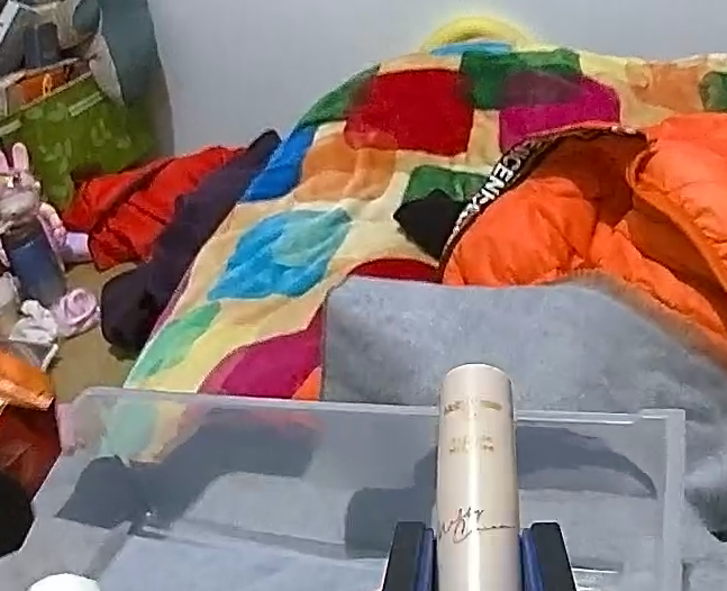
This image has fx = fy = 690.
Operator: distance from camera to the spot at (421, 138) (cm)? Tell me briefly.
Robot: The camera depth at the spot at (421, 138) is 79.0 cm.
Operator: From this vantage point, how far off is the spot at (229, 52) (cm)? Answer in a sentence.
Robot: The distance from the camera to the spot at (229, 52) is 183.1 cm.
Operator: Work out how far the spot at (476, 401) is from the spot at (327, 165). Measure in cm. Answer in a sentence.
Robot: The actual distance between the spot at (476, 401) and the spot at (327, 165) is close to 67.7 cm.
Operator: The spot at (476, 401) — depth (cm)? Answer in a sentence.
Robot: Measured from the camera, the spot at (476, 401) is 13.4 cm away.
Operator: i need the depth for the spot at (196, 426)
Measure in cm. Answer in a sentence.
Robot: In camera coordinates, the spot at (196, 426) has a depth of 28.8 cm.
